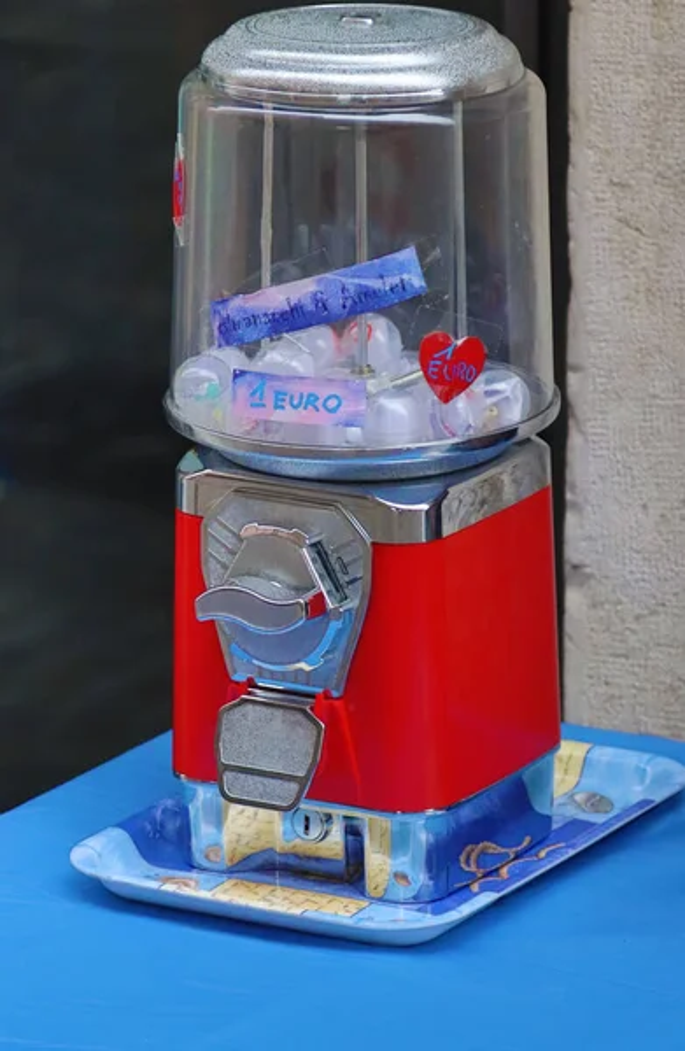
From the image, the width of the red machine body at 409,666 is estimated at 0.14 meters.
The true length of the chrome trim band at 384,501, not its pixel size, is 0.18 meters.
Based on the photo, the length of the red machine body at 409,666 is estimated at 0.20 meters.
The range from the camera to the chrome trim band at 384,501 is 1.52 meters.
